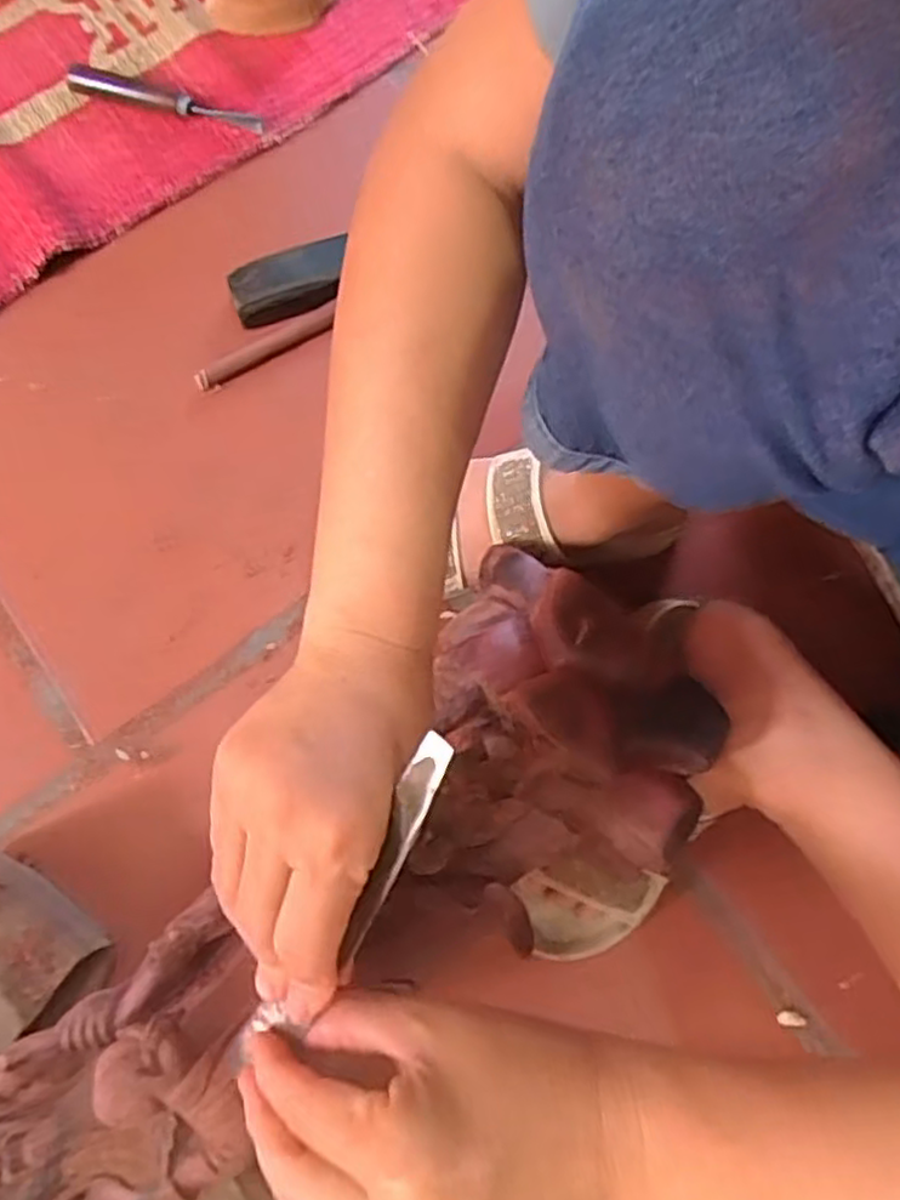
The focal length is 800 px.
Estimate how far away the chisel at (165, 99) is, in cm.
67.4
